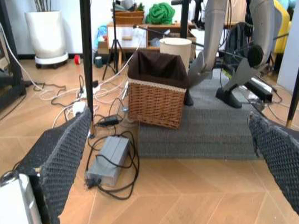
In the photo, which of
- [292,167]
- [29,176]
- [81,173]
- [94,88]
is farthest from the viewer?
[94,88]

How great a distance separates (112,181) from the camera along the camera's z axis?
2.752ft

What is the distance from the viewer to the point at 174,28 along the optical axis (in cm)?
213.2

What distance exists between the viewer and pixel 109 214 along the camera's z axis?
73.2 centimetres

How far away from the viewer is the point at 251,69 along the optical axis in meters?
1.04

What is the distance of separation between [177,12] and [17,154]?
81.93 inches

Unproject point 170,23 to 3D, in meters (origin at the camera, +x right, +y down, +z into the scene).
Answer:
(0.265, -0.817, 2.197)

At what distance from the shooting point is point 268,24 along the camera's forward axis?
0.93 m

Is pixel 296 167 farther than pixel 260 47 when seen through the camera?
No

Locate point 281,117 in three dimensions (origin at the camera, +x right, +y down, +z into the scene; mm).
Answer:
(987, 29, 1325)

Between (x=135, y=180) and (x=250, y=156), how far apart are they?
2.051 ft

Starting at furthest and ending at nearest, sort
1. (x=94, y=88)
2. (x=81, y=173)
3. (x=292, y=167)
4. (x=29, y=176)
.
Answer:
1. (x=94, y=88)
2. (x=81, y=173)
3. (x=292, y=167)
4. (x=29, y=176)

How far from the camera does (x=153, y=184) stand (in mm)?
849

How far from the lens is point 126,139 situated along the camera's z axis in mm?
1029

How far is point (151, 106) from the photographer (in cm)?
95.1

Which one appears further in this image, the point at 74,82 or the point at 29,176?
the point at 74,82

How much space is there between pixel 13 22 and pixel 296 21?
324.3cm

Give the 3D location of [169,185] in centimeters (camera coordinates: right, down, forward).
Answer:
(9.4, 25.9, 84.1)

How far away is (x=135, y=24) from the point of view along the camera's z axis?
214.9cm

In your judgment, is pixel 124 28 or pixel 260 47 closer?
pixel 260 47

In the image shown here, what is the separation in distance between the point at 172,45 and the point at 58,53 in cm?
157.6

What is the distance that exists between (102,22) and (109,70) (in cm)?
61.7

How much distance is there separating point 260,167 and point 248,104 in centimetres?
39.9
